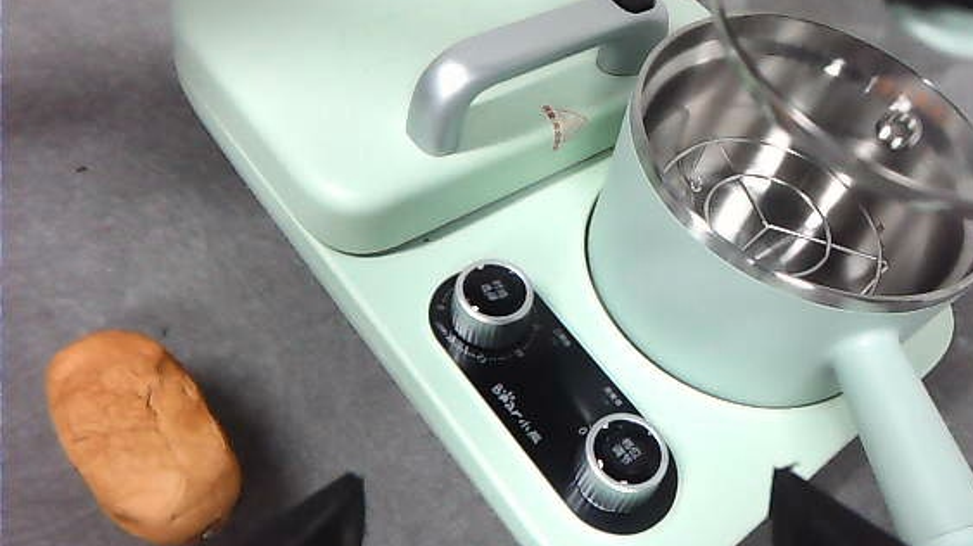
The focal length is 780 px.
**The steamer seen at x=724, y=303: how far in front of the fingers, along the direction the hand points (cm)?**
16.9 centimeters

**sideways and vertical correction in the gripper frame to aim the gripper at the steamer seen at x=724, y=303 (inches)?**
right: 2.3 inches, down: 1.2 inches

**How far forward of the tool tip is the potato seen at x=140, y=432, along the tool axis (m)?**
0.150 meters

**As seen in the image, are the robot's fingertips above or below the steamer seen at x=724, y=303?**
below

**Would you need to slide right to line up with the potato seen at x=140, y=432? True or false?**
false

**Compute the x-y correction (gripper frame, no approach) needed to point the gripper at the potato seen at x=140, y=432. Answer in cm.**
left: 15.8 centimeters, down: 7.5 centimeters

